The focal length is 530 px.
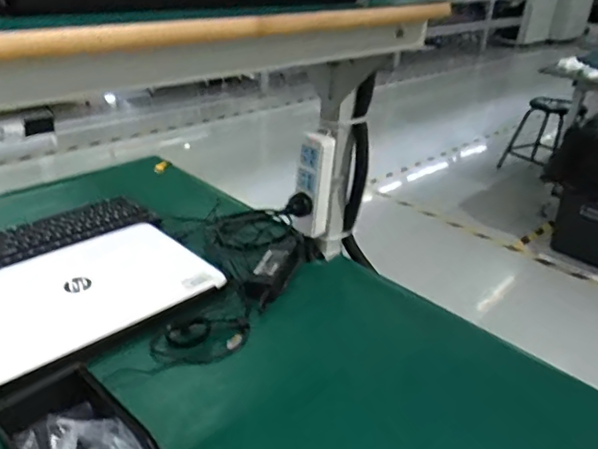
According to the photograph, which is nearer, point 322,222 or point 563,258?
point 322,222

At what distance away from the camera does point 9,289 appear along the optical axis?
0.768 metres

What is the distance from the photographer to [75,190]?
4.040 feet

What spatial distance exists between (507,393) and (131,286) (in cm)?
53.4

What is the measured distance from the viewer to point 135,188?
1.196 meters

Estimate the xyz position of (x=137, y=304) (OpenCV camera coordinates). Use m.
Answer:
(-0.236, 0.117, 0.764)

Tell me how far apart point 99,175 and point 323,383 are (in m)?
0.850

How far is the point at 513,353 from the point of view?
74.8 cm

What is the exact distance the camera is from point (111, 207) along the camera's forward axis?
39.75 inches

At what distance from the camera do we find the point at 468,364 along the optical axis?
69.4 cm

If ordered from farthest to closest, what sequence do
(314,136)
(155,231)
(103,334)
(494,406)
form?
1. (155,231)
2. (314,136)
3. (103,334)
4. (494,406)

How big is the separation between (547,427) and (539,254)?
217.5 cm

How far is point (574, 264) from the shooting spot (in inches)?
102.36

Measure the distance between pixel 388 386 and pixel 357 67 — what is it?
41.8cm

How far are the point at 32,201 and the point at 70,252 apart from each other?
46.7 cm

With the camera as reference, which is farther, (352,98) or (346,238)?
(346,238)

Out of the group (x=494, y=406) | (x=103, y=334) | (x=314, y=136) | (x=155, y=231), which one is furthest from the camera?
(x=155, y=231)

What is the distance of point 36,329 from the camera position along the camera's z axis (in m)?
0.707

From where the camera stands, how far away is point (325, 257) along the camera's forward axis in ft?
3.031

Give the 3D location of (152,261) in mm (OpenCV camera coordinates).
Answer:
(-233, 59, 834)

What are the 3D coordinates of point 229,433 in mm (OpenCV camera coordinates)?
(-78, 235, 596)

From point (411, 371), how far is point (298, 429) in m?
0.161

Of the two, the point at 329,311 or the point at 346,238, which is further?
the point at 346,238
